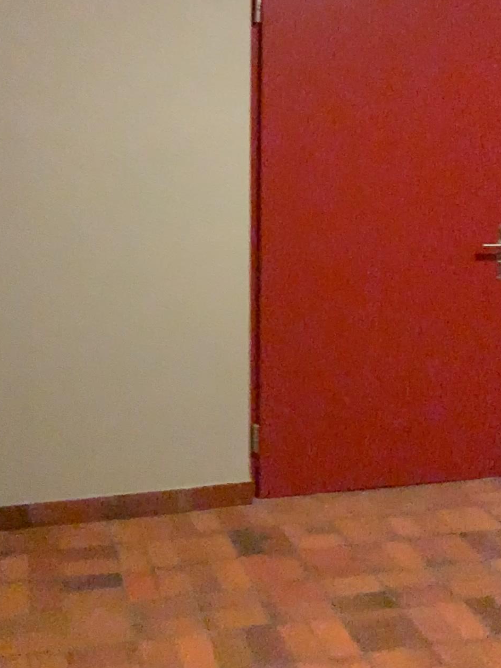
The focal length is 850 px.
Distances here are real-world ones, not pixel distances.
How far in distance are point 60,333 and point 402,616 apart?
150cm

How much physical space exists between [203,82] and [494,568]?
1.96m

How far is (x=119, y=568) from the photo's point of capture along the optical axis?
9.35 ft

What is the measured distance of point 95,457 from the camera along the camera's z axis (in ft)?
10.6

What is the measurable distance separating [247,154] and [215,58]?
0.36 meters

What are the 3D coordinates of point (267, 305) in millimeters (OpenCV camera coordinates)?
(64, -111, 3290)

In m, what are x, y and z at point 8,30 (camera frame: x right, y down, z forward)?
(-0.82, -1.03, 2.78)

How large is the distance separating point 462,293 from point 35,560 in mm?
1951

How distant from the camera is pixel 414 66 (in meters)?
3.23

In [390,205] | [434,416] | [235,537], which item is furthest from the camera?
[434,416]

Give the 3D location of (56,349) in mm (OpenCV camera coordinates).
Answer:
(-711, 57, 3077)

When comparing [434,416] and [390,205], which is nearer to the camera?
[390,205]

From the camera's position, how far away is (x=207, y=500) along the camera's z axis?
336cm

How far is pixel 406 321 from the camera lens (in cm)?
347

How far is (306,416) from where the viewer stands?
344 centimetres

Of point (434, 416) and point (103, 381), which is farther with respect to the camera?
point (434, 416)

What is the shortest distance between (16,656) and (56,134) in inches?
65.9

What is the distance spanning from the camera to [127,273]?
10.1 feet

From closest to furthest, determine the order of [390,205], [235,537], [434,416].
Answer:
[235,537], [390,205], [434,416]

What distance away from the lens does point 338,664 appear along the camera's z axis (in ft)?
7.86

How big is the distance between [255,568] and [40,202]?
4.80 feet

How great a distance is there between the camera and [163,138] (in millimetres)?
3001
